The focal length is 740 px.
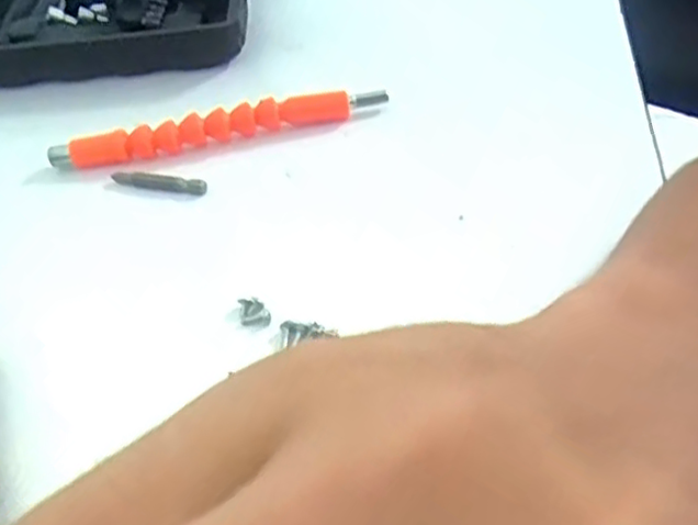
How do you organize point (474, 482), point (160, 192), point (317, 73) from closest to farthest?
1. point (474, 482)
2. point (160, 192)
3. point (317, 73)

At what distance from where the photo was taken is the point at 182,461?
0.078 meters

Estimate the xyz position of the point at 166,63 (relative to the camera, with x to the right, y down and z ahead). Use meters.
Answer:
(-0.103, -0.112, 0.415)

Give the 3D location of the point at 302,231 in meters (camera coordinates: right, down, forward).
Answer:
(-0.022, -0.015, 0.352)

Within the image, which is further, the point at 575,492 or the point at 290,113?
the point at 290,113

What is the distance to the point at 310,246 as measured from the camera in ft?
1.159

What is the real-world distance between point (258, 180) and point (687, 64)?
98.5 cm

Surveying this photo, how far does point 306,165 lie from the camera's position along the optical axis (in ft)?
1.180

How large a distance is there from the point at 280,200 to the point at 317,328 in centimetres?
8.8

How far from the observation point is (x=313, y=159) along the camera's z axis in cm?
36.4

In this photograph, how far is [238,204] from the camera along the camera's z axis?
347mm

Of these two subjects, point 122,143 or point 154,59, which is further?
point 154,59

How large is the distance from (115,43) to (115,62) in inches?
0.40

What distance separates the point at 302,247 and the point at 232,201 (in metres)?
0.040

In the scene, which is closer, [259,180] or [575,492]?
[575,492]

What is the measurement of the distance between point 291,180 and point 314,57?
336mm

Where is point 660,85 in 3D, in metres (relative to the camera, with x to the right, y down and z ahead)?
(0.376, -0.214, 0.892)

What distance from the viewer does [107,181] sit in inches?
14.04

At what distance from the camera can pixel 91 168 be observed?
36.2 cm

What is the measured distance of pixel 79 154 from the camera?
0.361 meters

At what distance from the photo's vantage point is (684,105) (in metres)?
0.889

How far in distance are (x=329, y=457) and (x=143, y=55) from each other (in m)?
0.386

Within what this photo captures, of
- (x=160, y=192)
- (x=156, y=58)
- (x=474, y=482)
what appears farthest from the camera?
(x=156, y=58)
